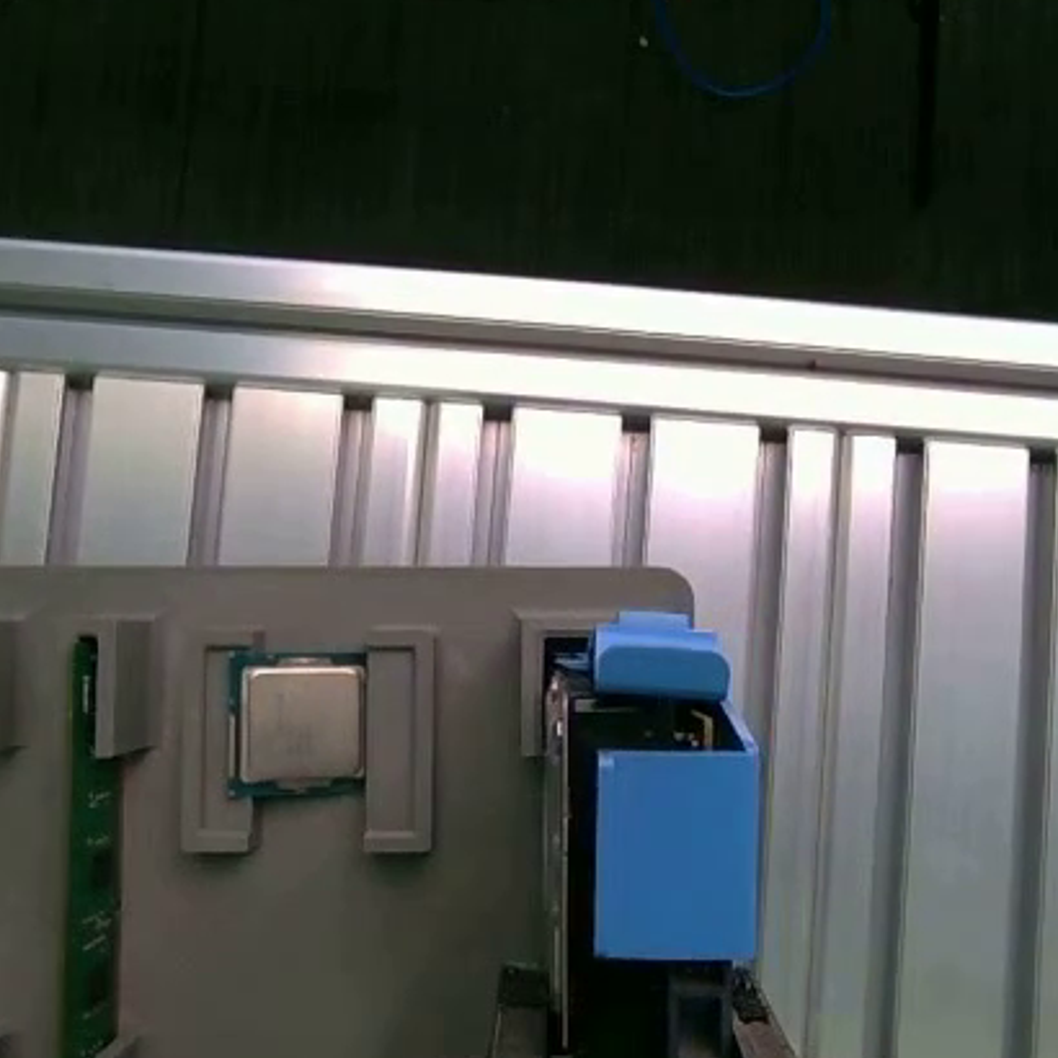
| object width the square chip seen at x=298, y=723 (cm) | 3.1 |
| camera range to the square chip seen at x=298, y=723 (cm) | 26.3 |
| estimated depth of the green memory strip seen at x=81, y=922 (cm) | 25.1 |
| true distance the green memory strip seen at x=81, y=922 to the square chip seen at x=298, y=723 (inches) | 2.8 |
